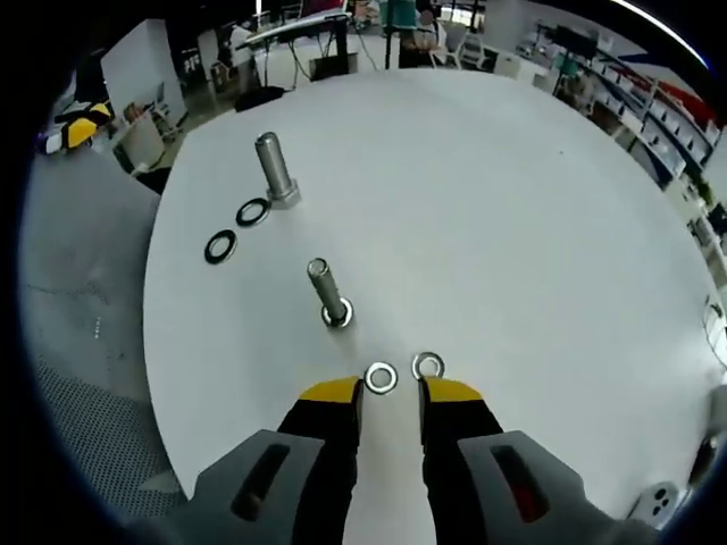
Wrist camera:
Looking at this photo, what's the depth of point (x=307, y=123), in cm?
Maybe 28.8 cm.
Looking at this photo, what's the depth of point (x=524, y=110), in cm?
Maybe 37.2 cm.
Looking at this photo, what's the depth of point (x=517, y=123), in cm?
Maybe 32.0 cm.
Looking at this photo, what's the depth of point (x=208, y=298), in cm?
Maybe 15.2 cm.
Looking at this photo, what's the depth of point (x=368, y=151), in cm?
Maybe 24.1 cm.
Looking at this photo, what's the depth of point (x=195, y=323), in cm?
Maybe 14.1 cm.
